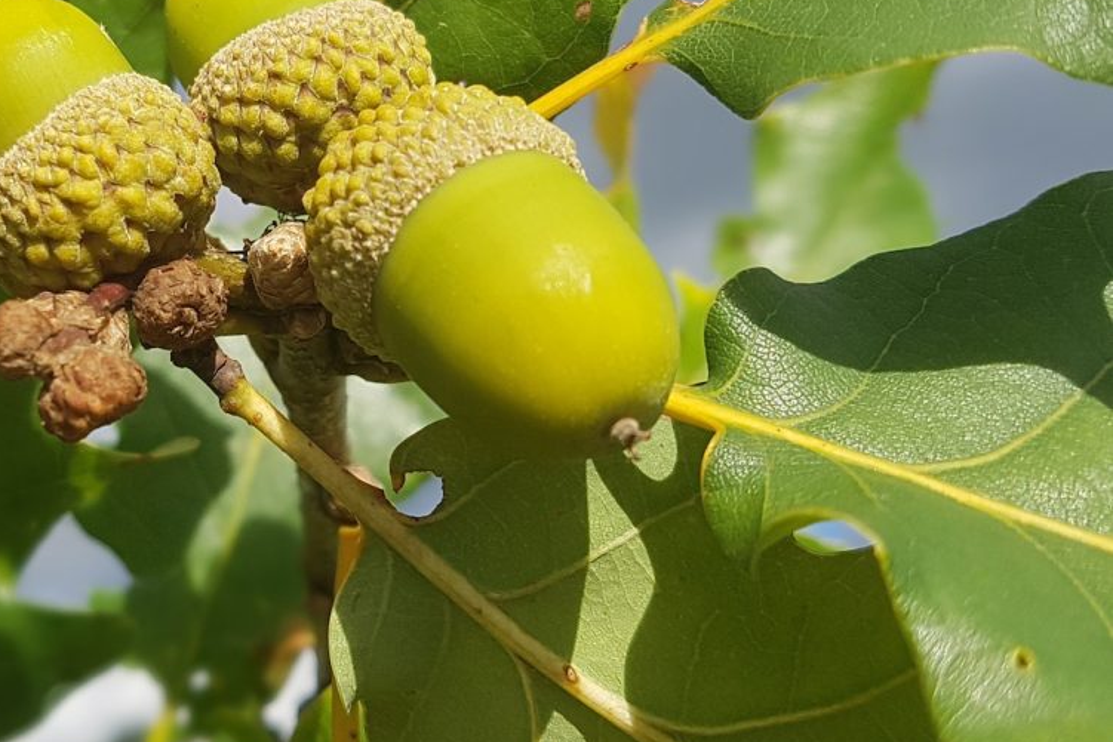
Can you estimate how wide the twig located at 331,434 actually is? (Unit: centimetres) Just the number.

0.3

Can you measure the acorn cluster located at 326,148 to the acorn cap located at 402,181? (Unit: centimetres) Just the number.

1.1

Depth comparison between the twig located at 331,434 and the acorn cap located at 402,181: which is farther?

twig

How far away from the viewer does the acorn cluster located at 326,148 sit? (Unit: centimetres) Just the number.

13.9

